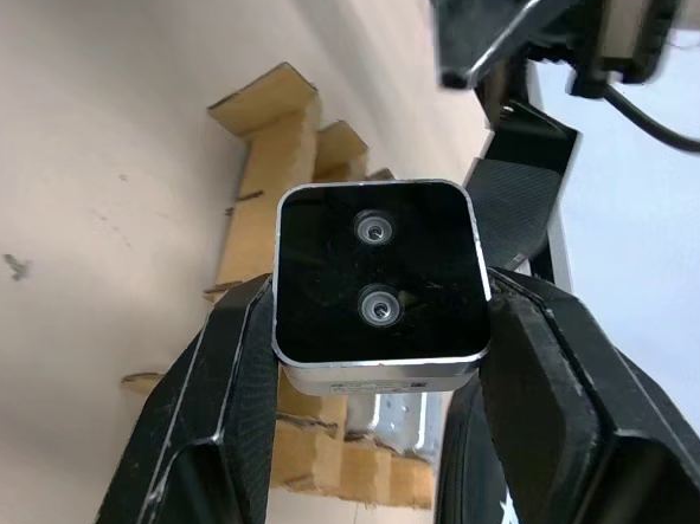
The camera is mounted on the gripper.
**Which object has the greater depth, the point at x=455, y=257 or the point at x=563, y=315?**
the point at x=455, y=257

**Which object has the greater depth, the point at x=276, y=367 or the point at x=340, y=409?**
the point at x=340, y=409

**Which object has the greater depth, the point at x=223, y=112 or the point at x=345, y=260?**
the point at x=223, y=112

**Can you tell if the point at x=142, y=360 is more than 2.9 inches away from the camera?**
yes

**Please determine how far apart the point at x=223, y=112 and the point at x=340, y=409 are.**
5.8 inches

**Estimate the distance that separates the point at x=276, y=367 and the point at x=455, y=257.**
1.7 inches

